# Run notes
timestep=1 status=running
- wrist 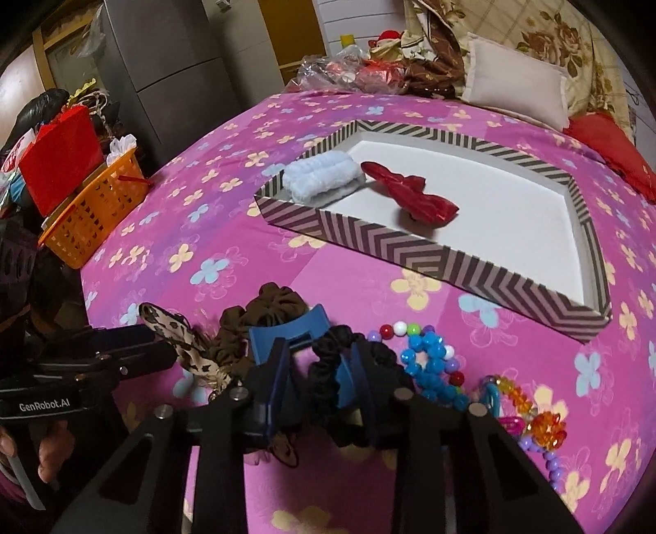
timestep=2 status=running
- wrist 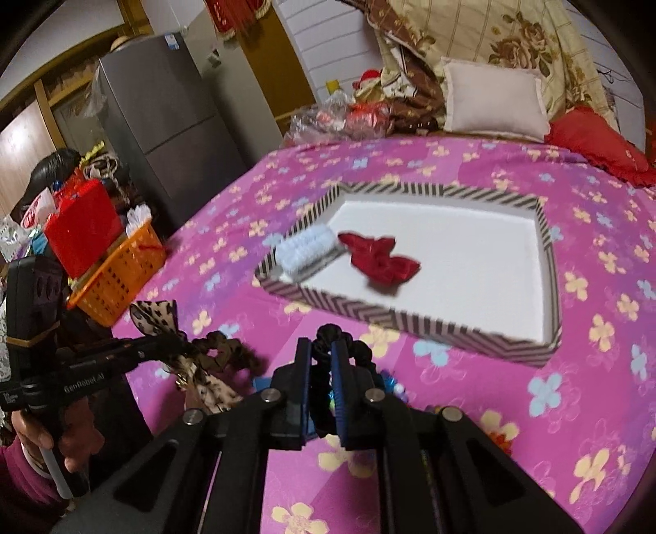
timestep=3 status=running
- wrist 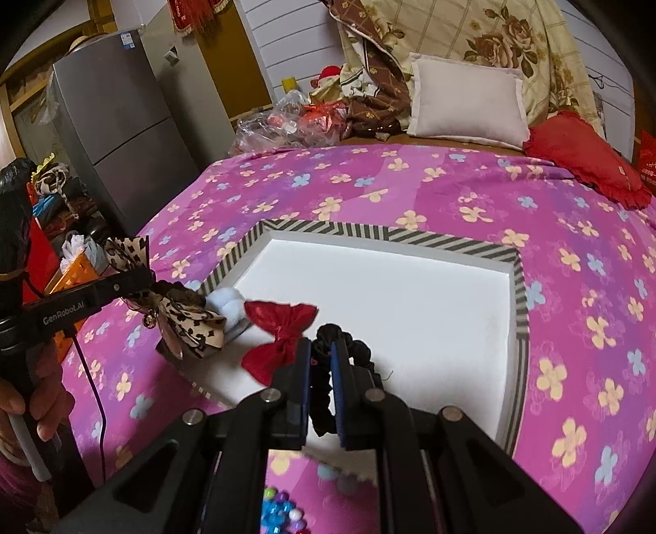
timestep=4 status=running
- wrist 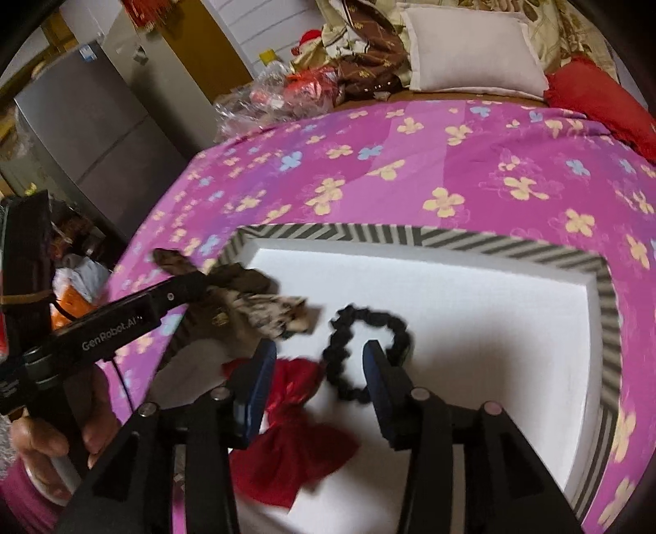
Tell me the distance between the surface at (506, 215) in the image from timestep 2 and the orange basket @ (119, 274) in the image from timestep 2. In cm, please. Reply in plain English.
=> The real-world distance between the surface at (506, 215) in the image from timestep 2 and the orange basket @ (119, 274) in the image from timestep 2 is approximately 76.2 cm.
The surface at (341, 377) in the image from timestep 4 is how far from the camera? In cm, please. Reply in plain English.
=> Looking through the camera, the surface at (341, 377) in the image from timestep 4 is about 15.4 cm away.
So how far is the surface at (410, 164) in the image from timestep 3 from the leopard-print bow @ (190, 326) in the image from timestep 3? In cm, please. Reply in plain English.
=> Measured in 3D, the distance from the surface at (410, 164) in the image from timestep 3 to the leopard-print bow @ (190, 326) in the image from timestep 3 is 46.1 cm.
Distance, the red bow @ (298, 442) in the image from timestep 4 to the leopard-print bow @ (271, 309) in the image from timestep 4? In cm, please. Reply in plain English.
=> Going straight from the red bow @ (298, 442) in the image from timestep 4 to the leopard-print bow @ (271, 309) in the image from timestep 4 covers 9.5 cm.
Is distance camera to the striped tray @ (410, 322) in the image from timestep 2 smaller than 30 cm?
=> Yes
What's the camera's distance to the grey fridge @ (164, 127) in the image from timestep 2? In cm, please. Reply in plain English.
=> The camera sees the grey fridge @ (164, 127) in the image from timestep 2 at a depth of 94.7 cm.
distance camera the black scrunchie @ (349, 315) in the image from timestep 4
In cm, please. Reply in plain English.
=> The black scrunchie @ (349, 315) in the image from timestep 4 appears at a camera distance of 17.1 cm.
